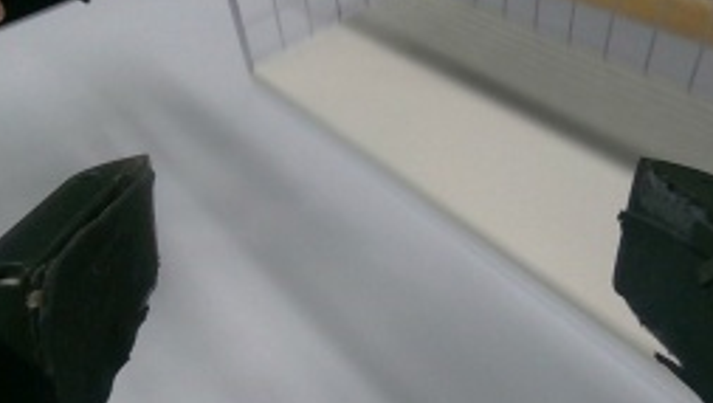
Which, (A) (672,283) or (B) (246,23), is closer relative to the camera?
(A) (672,283)

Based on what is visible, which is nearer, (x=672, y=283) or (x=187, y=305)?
(x=672, y=283)

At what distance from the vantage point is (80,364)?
6.9 centimetres

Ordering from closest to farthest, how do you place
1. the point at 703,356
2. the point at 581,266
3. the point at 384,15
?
the point at 703,356 → the point at 581,266 → the point at 384,15

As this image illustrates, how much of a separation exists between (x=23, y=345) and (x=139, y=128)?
1.159ft

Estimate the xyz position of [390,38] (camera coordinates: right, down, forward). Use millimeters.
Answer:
(22, -111, 412)

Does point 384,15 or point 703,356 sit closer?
point 703,356

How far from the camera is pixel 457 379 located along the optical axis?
0.839 feet

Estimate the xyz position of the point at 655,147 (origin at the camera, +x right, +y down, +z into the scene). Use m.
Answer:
(0.151, -0.028, 0.317)

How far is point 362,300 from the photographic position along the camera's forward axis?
0.286m

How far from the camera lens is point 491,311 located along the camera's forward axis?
276 millimetres

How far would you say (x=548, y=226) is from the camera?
0.948ft

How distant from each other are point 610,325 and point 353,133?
166 mm

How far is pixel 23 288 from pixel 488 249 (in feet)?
0.847

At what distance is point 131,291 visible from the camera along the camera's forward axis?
82mm

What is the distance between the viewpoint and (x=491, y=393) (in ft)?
0.821

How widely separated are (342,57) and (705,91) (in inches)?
8.48

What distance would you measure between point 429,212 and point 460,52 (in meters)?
0.129

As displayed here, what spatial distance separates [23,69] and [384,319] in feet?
1.188

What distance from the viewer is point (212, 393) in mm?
260

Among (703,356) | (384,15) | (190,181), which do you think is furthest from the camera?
(384,15)

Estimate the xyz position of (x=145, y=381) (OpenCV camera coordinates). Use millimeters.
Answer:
(-92, 78, 266)

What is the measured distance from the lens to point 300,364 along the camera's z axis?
0.871ft
